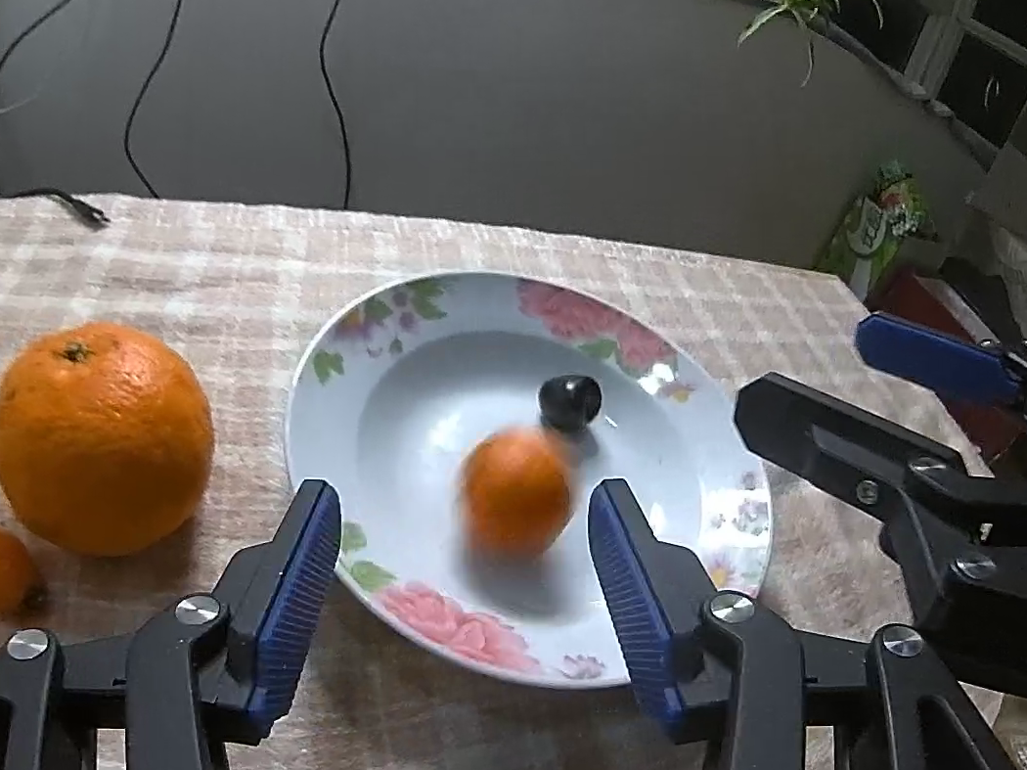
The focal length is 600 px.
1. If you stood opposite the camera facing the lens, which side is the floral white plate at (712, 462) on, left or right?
Left.
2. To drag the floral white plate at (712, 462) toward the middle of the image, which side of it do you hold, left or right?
Left.
